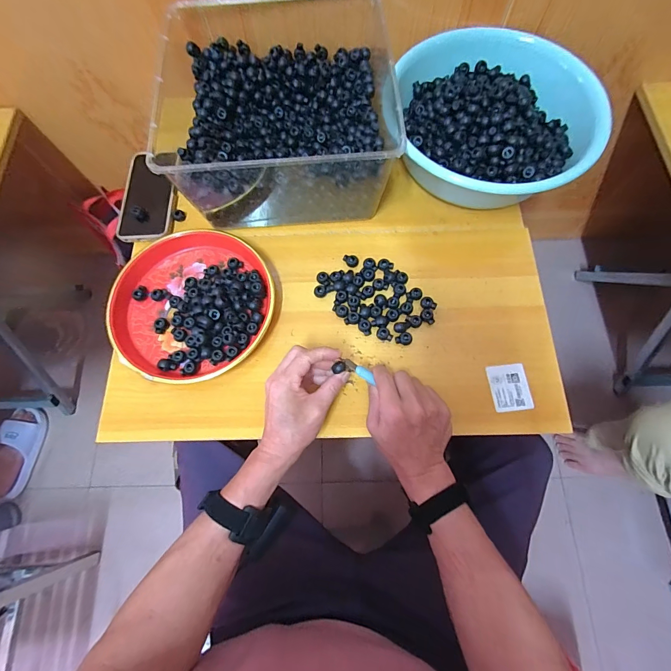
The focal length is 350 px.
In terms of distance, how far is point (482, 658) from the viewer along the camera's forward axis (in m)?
0.311

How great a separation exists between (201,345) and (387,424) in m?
0.258

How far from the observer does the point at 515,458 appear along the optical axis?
0.527m

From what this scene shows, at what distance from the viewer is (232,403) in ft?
1.475

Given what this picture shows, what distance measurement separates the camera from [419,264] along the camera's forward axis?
497mm

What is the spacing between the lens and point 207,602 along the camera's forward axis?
322 millimetres

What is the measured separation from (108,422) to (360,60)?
23.85 inches

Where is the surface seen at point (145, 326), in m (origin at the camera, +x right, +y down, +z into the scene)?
(-0.264, -0.013, 0.481)

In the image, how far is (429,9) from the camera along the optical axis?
0.481 metres

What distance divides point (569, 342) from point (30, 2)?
1.295 meters

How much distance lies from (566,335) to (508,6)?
81.9 cm

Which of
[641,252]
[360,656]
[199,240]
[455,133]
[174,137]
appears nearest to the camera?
[360,656]

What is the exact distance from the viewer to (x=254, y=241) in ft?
1.678

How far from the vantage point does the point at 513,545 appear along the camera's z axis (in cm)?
49.8

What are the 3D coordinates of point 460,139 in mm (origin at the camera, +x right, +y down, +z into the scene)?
(165, -259, 458)

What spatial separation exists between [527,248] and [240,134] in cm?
44.8

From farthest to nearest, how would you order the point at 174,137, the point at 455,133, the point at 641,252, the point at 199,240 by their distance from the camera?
the point at 641,252 → the point at 174,137 → the point at 199,240 → the point at 455,133

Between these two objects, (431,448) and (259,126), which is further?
(259,126)

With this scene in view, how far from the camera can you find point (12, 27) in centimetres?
49.5

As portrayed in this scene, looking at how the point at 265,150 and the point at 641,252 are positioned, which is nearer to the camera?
the point at 265,150

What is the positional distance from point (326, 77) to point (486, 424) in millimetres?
540

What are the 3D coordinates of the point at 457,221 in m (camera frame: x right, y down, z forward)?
(0.181, -0.168, 0.514)

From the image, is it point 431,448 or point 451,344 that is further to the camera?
point 451,344
